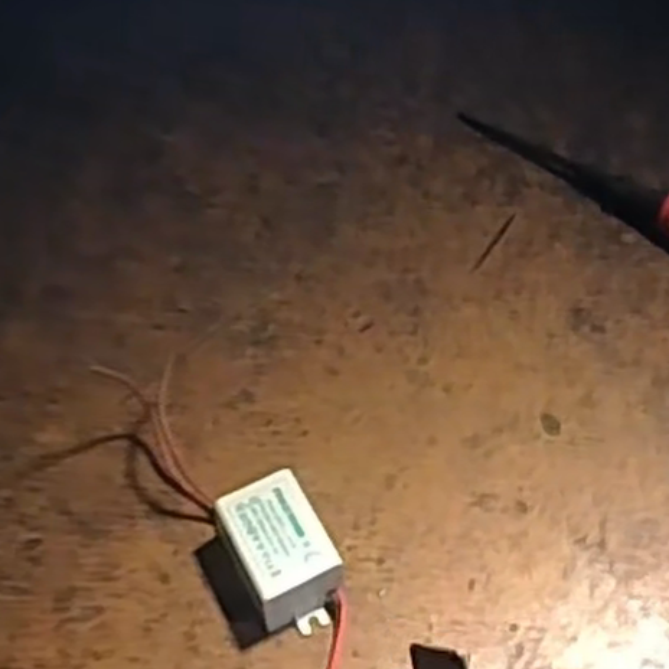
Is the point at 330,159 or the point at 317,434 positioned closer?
the point at 317,434

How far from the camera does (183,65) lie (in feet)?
1.689

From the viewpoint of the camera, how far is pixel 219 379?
400 mm

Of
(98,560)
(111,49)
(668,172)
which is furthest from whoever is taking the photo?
(111,49)

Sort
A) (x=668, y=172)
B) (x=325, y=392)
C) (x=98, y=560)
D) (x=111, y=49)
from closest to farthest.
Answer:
1. (x=98, y=560)
2. (x=325, y=392)
3. (x=668, y=172)
4. (x=111, y=49)

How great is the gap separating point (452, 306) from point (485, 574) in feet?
0.390

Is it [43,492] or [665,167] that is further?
[665,167]

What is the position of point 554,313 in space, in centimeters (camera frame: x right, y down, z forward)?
(9.1, -0.9, 41.5)

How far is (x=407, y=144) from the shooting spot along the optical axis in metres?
0.483

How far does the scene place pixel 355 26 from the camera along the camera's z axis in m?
0.538

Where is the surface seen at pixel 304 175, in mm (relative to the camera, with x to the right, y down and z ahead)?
(-12, -73, 472)

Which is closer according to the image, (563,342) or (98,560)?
(98,560)

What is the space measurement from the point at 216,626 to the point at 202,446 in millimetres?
68

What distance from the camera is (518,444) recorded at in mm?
375

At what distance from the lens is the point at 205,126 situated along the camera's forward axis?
0.491m

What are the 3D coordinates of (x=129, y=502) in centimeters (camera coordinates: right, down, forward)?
(-6.8, 5.7, 36.9)

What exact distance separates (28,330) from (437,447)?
165mm

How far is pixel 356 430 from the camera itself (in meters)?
0.382

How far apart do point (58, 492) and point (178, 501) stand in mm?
40

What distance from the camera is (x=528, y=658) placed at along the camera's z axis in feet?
1.071

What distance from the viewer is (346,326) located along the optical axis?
0.414m

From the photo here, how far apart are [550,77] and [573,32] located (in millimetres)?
42

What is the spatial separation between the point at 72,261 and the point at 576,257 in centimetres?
20.9
